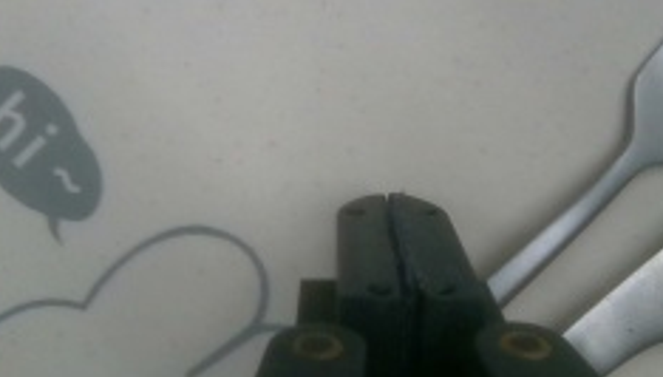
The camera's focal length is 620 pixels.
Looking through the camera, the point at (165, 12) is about 11.4 centimeters away.
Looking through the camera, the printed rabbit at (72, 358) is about 11.3 centimeters away.
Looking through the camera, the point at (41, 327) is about 11.3 centimeters away.
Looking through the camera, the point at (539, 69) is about 11.6 centimeters away.
